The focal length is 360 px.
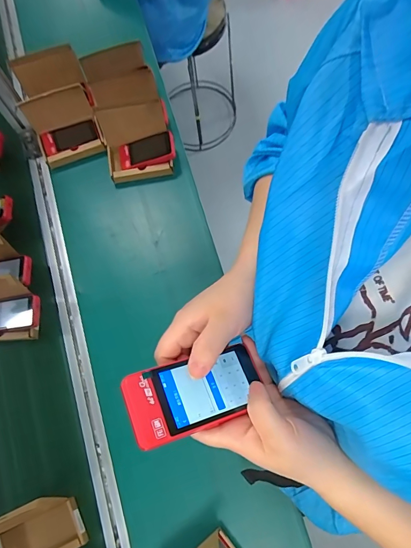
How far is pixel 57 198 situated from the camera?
909mm

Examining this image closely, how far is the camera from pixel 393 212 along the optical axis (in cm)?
21.0

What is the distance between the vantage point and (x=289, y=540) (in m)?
0.548

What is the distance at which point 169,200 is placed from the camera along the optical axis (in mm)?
812

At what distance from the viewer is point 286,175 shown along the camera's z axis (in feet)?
0.874

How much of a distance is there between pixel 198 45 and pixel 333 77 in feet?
4.317

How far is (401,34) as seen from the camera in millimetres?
207

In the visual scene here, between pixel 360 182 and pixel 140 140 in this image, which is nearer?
pixel 360 182

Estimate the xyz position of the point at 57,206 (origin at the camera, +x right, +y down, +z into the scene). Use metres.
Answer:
(-0.350, -0.146, 0.903)

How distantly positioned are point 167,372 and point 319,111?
0.222 m

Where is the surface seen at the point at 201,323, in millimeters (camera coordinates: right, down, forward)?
(-3, 46, 308)

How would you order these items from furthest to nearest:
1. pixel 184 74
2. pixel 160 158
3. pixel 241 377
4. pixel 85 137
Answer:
pixel 184 74 → pixel 85 137 → pixel 160 158 → pixel 241 377

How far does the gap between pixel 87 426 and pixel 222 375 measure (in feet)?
1.583

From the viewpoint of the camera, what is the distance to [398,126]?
0.196 m

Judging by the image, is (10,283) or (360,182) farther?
(10,283)

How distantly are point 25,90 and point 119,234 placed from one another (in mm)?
475

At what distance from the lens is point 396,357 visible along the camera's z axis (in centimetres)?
19.1

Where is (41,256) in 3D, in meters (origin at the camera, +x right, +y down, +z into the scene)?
(-0.361, -0.026, 0.824)

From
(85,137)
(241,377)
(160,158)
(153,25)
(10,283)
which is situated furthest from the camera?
(153,25)

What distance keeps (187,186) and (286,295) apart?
0.570 metres

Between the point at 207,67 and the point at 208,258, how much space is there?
4.135ft

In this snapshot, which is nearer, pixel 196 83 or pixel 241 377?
pixel 241 377

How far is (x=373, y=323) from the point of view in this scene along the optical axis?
0.828ft
